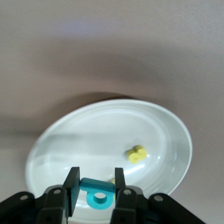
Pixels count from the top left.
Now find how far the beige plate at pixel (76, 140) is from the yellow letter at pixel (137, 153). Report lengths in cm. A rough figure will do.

About 8 cm

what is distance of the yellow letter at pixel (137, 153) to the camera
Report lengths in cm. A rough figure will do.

About 23 cm

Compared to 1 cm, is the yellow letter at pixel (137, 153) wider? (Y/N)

Y

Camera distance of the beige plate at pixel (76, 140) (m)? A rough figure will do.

About 0.21 m

